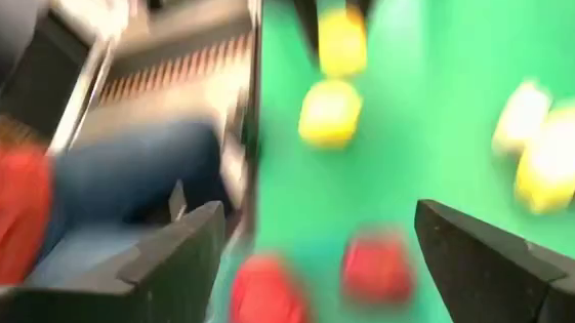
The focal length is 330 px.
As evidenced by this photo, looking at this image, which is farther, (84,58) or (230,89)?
(84,58)

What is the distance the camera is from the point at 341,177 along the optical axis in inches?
15.42

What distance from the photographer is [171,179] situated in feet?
2.374

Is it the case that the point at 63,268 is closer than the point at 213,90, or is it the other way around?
the point at 63,268

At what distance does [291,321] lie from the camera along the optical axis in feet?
0.864

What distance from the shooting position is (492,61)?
414mm

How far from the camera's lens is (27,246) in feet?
1.947

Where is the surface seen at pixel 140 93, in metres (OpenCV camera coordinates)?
(-0.921, -0.425, 2.107)

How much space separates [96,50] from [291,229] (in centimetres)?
259.6

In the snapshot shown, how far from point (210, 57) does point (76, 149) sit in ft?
4.661

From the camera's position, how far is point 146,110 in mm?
2002

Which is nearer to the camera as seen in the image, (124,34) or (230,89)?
(230,89)

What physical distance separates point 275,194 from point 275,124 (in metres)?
0.112

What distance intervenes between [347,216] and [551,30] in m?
0.350

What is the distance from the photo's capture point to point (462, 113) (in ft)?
1.276

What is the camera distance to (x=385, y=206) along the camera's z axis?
35.3cm

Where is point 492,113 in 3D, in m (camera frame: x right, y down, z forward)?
(0.235, -0.055, 0.373)

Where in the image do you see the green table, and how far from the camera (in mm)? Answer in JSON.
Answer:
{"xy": [438, 109], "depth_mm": 399}
